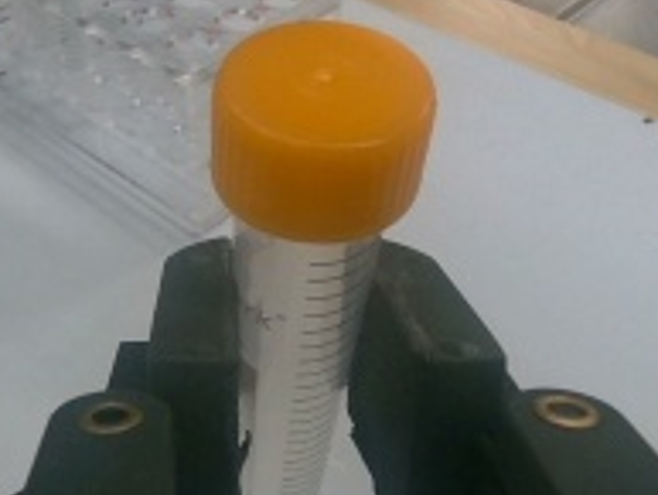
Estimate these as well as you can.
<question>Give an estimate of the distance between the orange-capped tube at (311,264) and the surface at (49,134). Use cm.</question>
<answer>Roughly 29.1 centimetres.</answer>
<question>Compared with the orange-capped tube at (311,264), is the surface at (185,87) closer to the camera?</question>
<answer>No.</answer>
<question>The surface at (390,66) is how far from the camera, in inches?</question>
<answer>Roughly 2.5 inches.</answer>
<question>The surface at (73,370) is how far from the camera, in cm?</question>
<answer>Roughly 23.9 centimetres.</answer>
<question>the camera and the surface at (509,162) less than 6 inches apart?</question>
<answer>No.</answer>
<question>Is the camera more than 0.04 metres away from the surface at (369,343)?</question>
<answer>Yes.</answer>
